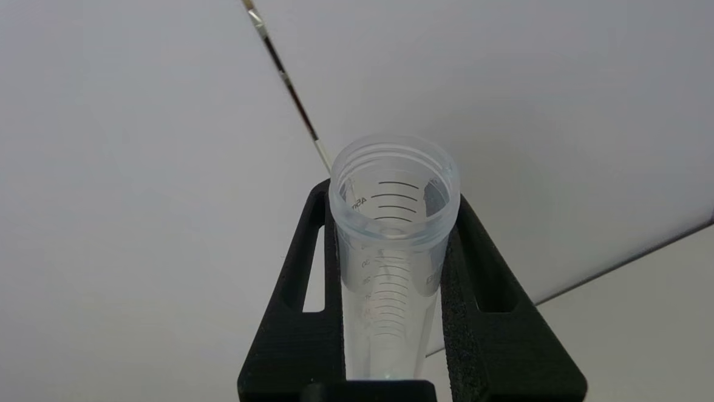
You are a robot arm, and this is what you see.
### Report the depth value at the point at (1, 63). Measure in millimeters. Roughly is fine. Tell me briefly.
About 208 mm.

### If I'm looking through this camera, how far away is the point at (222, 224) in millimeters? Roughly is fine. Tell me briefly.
Close to 293 mm.

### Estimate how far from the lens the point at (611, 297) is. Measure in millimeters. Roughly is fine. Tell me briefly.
Close to 465 mm.

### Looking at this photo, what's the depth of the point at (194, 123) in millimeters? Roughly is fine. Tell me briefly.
The point at (194, 123) sits about 253 mm away.

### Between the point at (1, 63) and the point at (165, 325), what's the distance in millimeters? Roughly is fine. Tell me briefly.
Somewhere around 225 mm.

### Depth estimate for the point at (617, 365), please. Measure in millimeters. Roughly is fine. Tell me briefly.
Somewhere near 408 mm.

